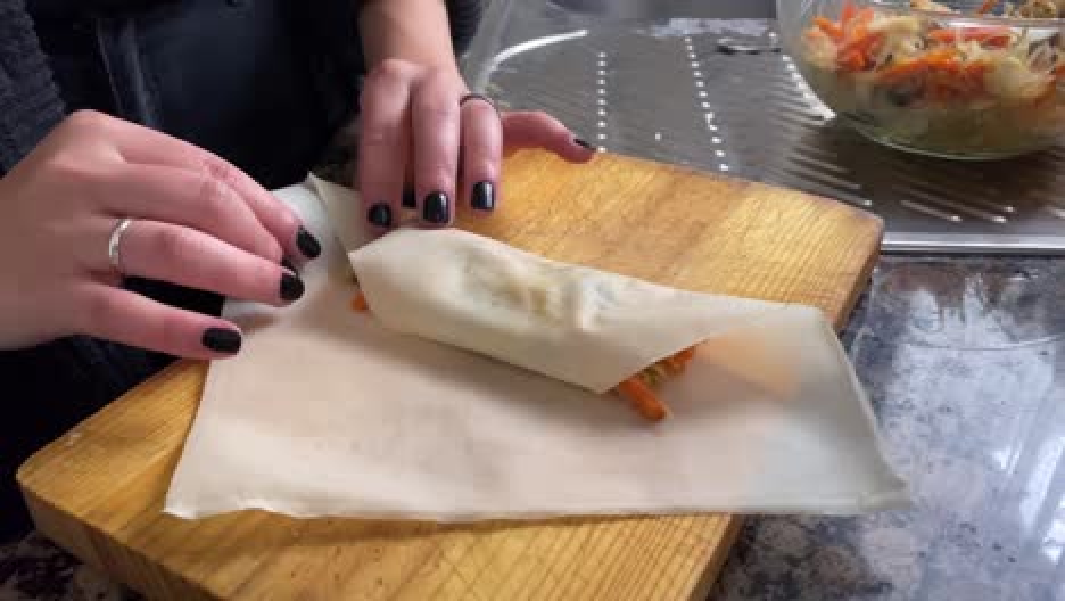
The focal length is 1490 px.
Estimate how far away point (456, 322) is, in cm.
56.6
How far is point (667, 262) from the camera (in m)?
0.621
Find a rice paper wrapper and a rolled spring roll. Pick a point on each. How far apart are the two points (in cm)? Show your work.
Rice paper wrapper: pixel (515, 392), depth ≈ 54.2 cm
Rolled spring roll: pixel (540, 313), depth ≈ 56.5 cm
Gap in the image plane ≈ 3.0 cm
Depth gap = 56.5 − 54.2 = 2.3 cm
Straight-line distance = √(gap in the image plane² + depth gap²) = √(3.0² + 2.3²) = 3.8 cm
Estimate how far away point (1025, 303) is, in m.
0.632
